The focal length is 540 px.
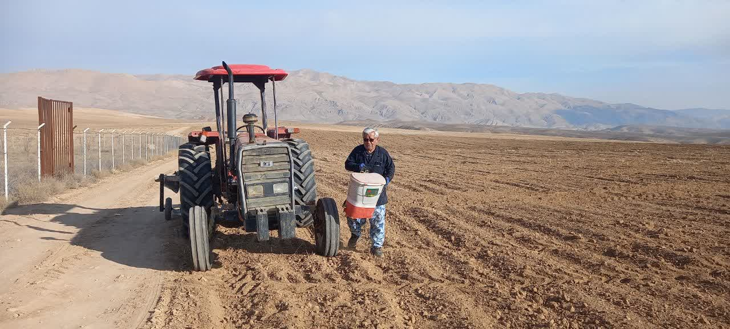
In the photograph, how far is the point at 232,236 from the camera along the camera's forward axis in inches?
327

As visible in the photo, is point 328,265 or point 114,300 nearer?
point 114,300

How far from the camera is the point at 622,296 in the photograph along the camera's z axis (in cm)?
529

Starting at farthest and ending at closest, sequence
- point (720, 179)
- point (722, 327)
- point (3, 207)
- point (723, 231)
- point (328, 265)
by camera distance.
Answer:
point (720, 179) > point (3, 207) > point (723, 231) > point (328, 265) > point (722, 327)

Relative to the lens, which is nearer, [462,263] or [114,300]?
[114,300]

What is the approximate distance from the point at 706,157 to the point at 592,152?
5.49m

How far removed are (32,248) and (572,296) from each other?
22.3 ft

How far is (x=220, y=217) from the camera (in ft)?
21.9

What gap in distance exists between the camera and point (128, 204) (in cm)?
1111

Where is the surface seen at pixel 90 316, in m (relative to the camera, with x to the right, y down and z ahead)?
(-2.52, 1.39, 4.98)

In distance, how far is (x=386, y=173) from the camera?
278 inches

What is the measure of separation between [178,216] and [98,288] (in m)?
3.32

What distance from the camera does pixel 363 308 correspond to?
5047 mm

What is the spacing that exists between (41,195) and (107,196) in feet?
4.24

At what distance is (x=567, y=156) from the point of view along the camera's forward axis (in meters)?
24.1

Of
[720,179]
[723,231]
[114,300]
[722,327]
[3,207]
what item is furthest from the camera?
[720,179]

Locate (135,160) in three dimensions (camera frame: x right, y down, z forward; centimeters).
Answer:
(-913, -15, 2156)

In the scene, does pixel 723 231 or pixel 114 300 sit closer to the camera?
pixel 114 300

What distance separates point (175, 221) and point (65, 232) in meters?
1.71

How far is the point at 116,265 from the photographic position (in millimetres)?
6625

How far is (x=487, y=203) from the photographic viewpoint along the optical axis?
11195mm

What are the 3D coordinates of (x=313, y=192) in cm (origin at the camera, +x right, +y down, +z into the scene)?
(-68, 37, 715)

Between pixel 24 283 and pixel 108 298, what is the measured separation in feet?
3.67
